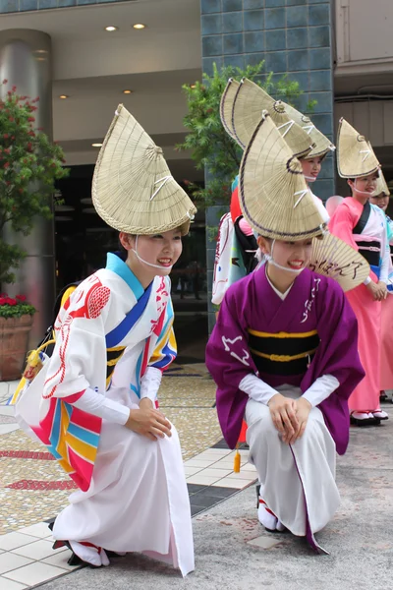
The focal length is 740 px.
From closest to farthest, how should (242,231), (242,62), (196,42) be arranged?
1. (242,231)
2. (242,62)
3. (196,42)

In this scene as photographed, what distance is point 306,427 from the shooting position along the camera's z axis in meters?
2.78

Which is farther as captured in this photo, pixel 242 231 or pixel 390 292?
pixel 390 292

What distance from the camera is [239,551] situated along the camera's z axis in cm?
279

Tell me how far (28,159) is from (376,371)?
170 inches

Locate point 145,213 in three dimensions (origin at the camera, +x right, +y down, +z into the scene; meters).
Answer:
(-0.18, -0.28, 2.58)

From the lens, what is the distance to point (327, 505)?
2.85 m

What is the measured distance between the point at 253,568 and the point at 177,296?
42.1 feet

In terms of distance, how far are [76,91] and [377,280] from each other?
22.3 feet

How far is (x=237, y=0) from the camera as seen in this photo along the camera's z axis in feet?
24.3

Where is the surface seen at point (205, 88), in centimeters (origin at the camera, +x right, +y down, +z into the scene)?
(8, -188, 668)

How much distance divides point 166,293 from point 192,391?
13.3ft

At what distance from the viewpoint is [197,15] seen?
823 centimetres

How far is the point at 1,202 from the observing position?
758 centimetres

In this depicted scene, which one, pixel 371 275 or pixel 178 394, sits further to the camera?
pixel 178 394

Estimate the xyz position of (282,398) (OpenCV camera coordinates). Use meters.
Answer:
(0.33, 0.40, 2.82)

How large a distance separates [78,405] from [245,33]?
19.1ft

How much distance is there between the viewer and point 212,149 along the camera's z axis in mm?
6715

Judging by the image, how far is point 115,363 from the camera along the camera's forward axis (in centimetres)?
269

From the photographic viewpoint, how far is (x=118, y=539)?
8.54ft

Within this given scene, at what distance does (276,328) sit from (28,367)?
96 centimetres

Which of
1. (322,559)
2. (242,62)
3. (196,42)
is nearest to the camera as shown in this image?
(322,559)
